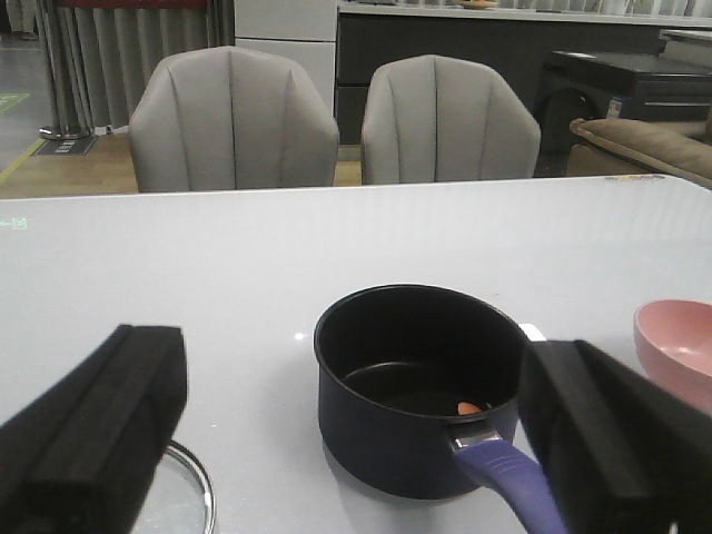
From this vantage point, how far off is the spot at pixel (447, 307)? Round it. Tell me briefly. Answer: I'd say 47 cm.
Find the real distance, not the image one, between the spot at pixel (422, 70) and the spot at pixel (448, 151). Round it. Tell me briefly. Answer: 22 cm
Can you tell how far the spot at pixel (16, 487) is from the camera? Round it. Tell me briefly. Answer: It's roughly 7 cm from the lens.
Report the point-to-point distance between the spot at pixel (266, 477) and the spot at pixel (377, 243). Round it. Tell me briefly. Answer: The distance is about 41 cm.
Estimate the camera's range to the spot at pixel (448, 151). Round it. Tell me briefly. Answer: Estimated at 145 cm.
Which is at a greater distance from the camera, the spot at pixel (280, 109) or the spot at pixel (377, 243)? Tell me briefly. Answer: The spot at pixel (280, 109) is further away.
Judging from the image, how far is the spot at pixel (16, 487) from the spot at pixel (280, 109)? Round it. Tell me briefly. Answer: roughly 132 cm
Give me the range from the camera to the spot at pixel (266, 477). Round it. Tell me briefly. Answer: Looks like 40 cm.
